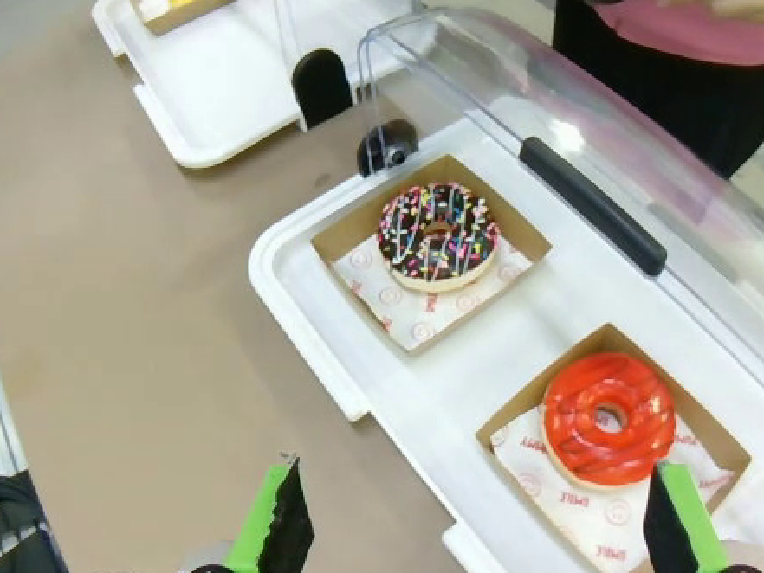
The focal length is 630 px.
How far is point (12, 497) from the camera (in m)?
0.530
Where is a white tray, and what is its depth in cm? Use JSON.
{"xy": [213, 92], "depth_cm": 61.8}
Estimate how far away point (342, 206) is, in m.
0.509
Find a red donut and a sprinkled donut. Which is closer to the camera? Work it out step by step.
Red donut: at (619, 385), depth ~ 40.8 cm
Sprinkled donut: at (437, 231), depth ~ 47.7 cm
Comparison: 40.8 < 47.7
Answer: red donut
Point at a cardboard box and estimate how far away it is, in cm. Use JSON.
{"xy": [723, 447], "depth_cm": 40.2}
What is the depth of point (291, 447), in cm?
43.4
